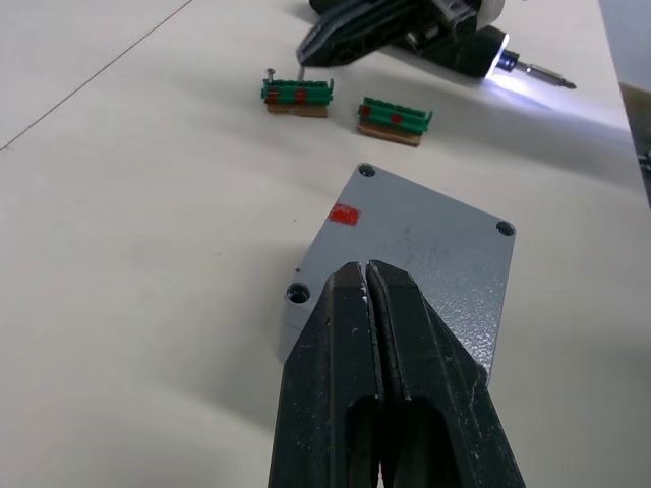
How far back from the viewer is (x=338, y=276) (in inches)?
3.36

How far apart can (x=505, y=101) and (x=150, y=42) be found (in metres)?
0.271

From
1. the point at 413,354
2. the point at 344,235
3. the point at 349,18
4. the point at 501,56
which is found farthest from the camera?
the point at 501,56

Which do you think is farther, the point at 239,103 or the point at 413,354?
the point at 239,103

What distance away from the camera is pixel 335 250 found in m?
0.140

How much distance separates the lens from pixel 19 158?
0.205 metres

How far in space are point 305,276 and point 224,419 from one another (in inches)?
2.44

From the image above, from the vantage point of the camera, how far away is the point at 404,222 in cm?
15.2

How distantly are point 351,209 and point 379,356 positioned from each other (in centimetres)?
9.1

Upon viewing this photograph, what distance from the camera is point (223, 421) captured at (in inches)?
5.68

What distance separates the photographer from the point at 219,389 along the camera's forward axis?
15.1 centimetres

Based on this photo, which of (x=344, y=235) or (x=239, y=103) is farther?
(x=239, y=103)

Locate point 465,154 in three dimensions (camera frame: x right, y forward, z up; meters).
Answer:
(0.093, 0.268, 0.060)

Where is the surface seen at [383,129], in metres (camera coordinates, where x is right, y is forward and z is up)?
(0.037, 0.257, 0.073)

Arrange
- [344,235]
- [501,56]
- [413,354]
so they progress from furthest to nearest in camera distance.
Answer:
[501,56] → [344,235] → [413,354]

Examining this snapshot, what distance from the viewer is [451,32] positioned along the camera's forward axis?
0.240 m

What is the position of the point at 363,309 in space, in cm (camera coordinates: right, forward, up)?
(0.7, 7.0, -1.2)

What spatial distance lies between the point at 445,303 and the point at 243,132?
0.168m

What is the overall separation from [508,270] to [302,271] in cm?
7.5

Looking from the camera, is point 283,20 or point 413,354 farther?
point 283,20

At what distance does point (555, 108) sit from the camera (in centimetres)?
32.3

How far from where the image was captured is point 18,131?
0.714 feet
